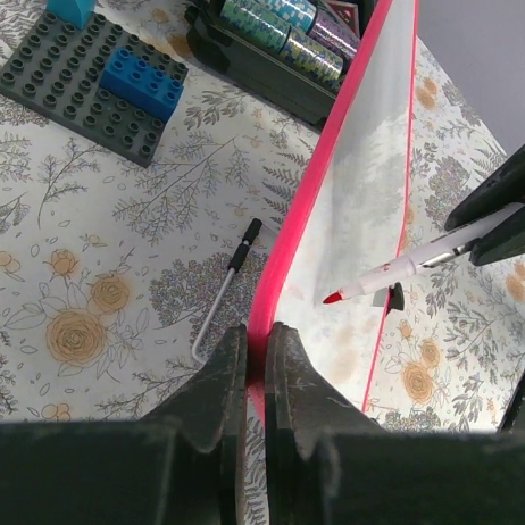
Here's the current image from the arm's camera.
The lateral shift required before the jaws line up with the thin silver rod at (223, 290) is 1.5 in left.
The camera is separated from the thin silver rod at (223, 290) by 16.0 in.
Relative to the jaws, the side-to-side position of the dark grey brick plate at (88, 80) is 5.9 in left.
